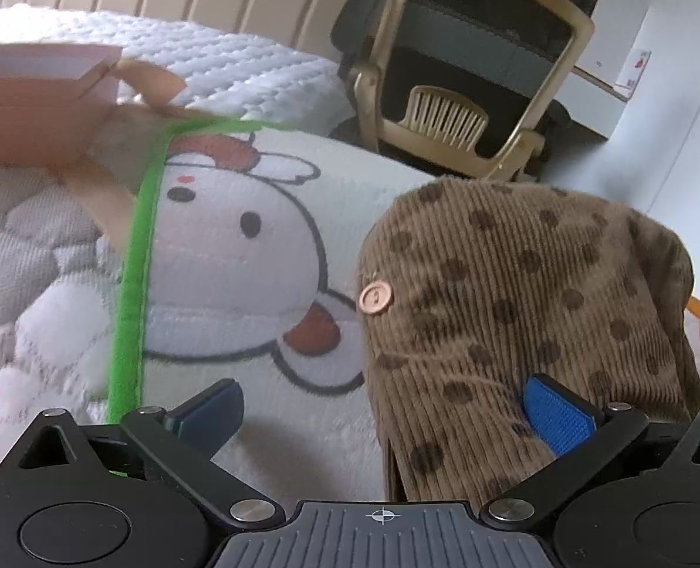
### Please report the distance between the lens and the cartoon-printed mat at 239,265. Answer in a sentence.
The cartoon-printed mat at 239,265 has a depth from the camera of 22.2 cm.

### Compare the depth of the spot at pixel 302,354 and the spot at pixel 657,483; which is closer to the camera? Answer in a sentence.
Comparing how far the spot at pixel 302,354 and the spot at pixel 657,483 are from the camera, the nearer is the spot at pixel 657,483.

### Kindly provide the distance between the spot at pixel 61,67 and the spot at pixel 268,98. Answer in a sentence.
As the crow flies, the spot at pixel 61,67 to the spot at pixel 268,98 is 28.6 cm.

